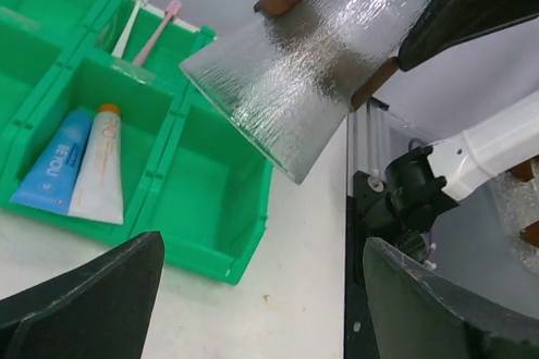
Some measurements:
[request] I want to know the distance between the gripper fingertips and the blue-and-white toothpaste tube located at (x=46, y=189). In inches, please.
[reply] ~12.0 inches
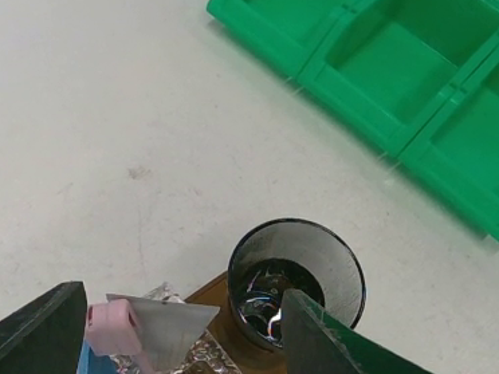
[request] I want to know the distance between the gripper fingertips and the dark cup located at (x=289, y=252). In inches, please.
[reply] ~8.4 inches
